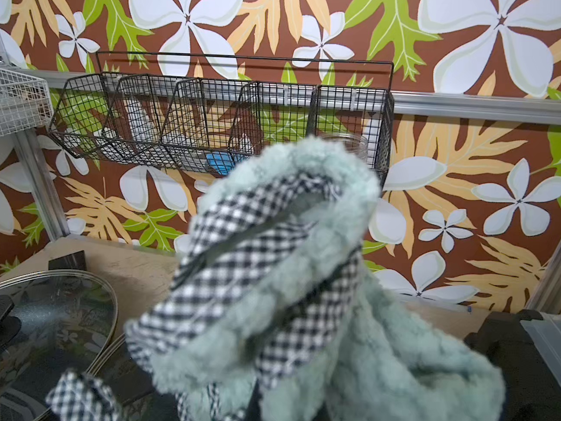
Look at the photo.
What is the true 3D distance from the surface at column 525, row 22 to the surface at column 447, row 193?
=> ~26.6 cm
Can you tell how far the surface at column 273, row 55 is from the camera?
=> ~51.2 cm
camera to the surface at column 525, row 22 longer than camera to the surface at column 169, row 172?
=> nope
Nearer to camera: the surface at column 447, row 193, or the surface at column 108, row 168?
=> the surface at column 447, row 193
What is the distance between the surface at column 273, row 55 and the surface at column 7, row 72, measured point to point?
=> ~58.6 cm
